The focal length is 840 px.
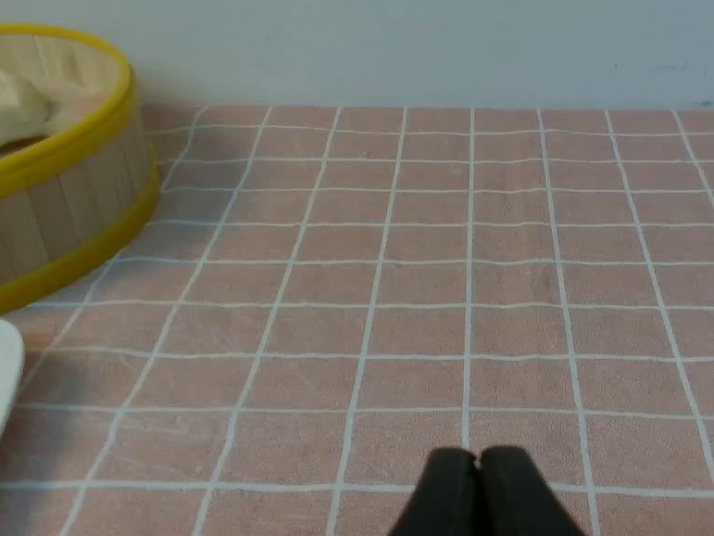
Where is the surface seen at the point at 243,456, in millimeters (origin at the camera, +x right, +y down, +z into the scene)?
(-43, 72, 325)

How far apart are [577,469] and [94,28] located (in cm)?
46.0

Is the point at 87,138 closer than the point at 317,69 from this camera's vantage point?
Yes

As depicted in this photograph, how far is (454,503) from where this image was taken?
0.293ft

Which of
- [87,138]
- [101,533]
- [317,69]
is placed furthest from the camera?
[317,69]

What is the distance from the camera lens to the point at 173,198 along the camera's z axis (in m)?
0.50

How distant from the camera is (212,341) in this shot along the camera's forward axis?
0.39m

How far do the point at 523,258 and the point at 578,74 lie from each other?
207 mm

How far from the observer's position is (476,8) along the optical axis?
0.56m

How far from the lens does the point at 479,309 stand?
396 millimetres

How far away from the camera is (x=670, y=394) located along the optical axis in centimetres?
34.0

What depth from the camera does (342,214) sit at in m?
0.47

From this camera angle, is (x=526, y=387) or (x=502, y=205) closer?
(x=526, y=387)

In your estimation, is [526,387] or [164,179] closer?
[526,387]

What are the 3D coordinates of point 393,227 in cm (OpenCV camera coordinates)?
(2.0, -2.2, 46.1)

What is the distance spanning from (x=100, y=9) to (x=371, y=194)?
24.5 centimetres

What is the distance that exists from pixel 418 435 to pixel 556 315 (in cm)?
10.2

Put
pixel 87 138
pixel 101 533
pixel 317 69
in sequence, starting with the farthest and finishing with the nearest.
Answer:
pixel 317 69 → pixel 87 138 → pixel 101 533

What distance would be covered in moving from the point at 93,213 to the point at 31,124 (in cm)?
12.1

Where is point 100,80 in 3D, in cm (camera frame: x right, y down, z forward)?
(-15.7, -11.5, 53.7)

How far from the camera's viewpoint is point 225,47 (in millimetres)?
598

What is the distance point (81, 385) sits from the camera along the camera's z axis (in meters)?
0.37

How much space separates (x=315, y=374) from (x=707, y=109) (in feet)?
1.20
